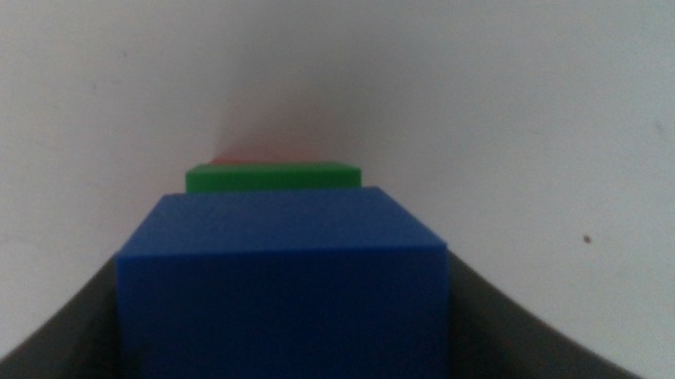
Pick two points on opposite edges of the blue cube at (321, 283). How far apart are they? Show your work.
Physical size ≈ 5.5 cm
Edge pixels: (116, 283), (448, 283)
Apparent size = 448 - 116 = 332 px
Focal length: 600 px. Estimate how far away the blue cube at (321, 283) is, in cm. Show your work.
Depth = focal length × physical size / apparent size = 600 × 5.5 / 332 = 9.9 cm
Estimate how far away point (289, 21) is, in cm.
27.2
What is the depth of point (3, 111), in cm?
26.3
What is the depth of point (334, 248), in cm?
10.8
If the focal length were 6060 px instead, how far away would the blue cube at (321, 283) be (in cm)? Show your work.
Depth = focal length × physical size / apparent size = 6060 × 5.5 / 332 = 100.4 cm
